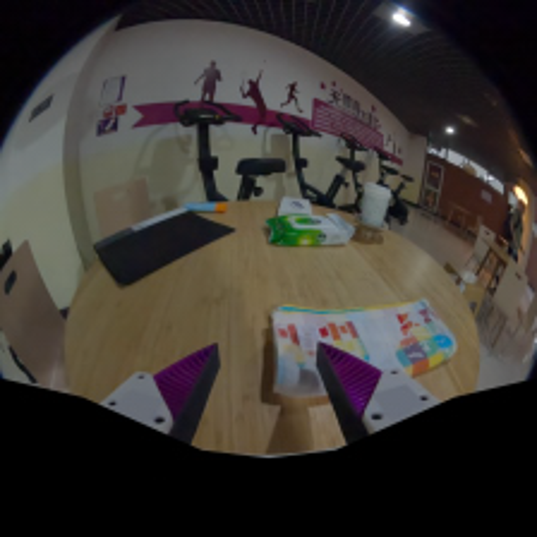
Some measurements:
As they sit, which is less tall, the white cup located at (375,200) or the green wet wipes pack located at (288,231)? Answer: The green wet wipes pack.
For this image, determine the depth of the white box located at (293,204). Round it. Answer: Around 67 cm.
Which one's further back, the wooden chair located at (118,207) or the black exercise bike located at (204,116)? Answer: The black exercise bike.
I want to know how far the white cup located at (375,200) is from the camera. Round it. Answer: Around 51 cm.
